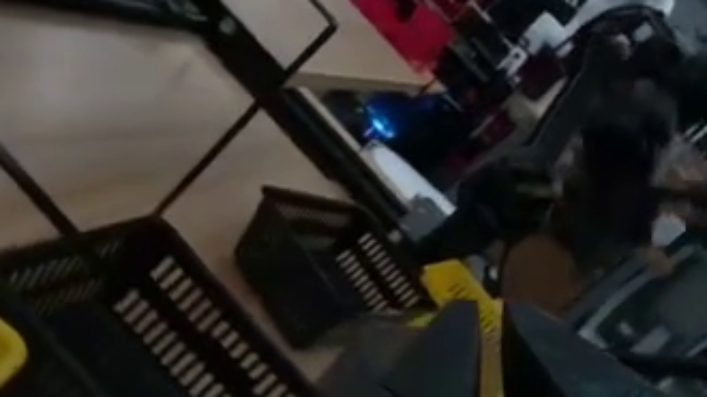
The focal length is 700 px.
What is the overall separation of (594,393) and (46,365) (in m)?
0.22

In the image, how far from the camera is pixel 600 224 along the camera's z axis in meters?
0.52

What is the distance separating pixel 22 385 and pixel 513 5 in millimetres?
3509

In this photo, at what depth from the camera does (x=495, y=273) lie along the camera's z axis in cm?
80.0

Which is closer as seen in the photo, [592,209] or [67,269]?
[67,269]

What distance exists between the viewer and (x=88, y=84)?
507 mm

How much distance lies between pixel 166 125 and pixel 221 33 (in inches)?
8.94

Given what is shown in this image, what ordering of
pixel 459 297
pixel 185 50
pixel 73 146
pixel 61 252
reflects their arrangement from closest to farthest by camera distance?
pixel 61 252 → pixel 73 146 → pixel 459 297 → pixel 185 50

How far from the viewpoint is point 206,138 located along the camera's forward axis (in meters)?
0.59

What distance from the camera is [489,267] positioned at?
0.80 metres

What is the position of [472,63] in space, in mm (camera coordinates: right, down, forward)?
(488, -547, 2790)

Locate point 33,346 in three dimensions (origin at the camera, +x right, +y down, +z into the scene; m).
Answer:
(-0.108, 0.051, 0.248)

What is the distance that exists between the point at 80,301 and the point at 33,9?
28.8cm

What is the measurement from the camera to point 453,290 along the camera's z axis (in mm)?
601

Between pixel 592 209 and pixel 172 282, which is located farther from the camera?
pixel 592 209

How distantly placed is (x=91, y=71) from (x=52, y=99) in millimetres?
71

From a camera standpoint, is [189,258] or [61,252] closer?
[61,252]

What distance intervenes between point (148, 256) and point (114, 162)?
0.14 meters

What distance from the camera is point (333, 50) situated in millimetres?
456

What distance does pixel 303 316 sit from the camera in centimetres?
44.8

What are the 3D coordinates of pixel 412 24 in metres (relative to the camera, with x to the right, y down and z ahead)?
(0.191, -0.544, 2.183)

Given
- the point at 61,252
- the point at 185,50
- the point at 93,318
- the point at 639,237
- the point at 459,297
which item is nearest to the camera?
the point at 61,252

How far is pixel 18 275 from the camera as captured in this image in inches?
10.61
